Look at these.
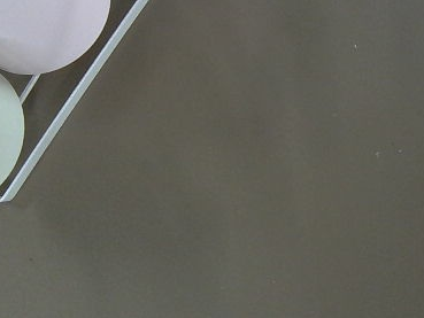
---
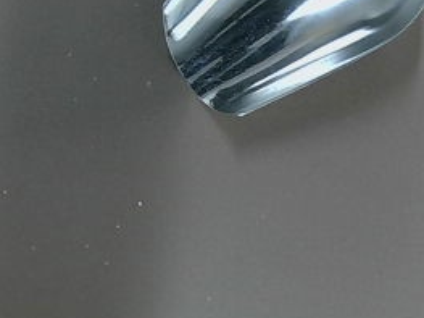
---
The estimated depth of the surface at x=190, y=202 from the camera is 398 mm.
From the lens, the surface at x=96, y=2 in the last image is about 410 mm away.
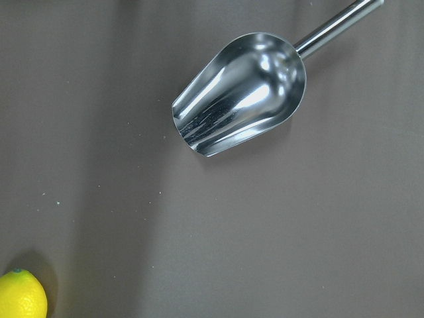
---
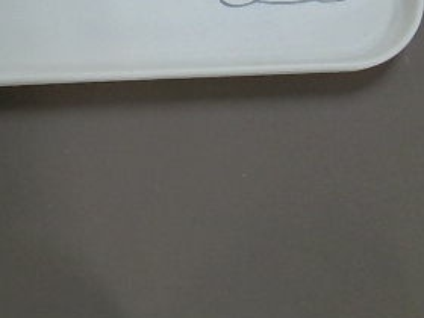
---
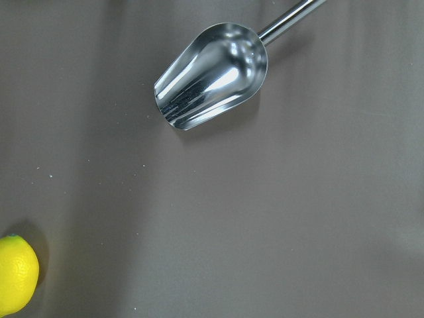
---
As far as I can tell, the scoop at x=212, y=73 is 375 mm from the camera.
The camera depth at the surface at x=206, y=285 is 391 mm.
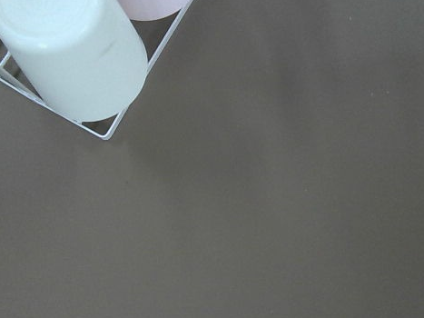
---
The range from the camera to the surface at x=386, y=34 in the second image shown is 363 mm.
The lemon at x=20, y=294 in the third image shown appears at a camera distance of 313 mm.
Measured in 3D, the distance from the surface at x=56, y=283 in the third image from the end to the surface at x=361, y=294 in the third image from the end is 134 mm.
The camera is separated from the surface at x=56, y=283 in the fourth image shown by 302 mm.
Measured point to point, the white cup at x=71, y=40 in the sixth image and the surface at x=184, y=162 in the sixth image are 176 mm apart.
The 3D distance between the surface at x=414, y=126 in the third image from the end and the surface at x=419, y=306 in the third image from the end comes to 80 mm.
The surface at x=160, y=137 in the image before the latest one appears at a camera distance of 396 mm.
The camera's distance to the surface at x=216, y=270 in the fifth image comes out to 392 mm.
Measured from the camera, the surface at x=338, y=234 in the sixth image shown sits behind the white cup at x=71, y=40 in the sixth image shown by 164 mm.
